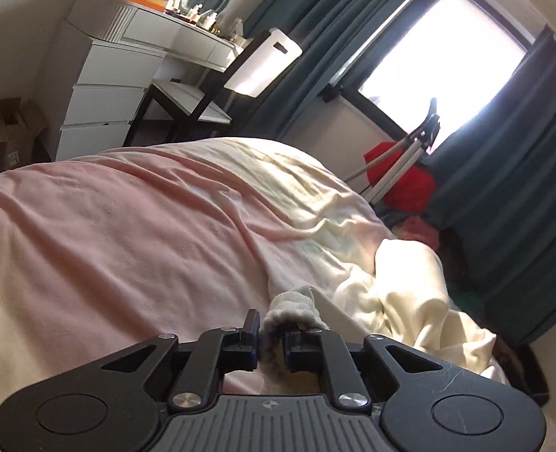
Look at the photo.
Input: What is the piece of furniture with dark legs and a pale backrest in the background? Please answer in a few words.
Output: A chair
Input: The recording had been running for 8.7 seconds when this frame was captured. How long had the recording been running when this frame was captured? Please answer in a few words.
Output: 8.7 seconds
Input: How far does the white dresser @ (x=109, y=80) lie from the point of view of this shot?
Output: 87.5 cm
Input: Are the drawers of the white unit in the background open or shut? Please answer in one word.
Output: Shut
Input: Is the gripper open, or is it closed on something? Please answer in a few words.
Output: Closed on white fabric
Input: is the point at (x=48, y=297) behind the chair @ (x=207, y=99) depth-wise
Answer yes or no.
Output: no
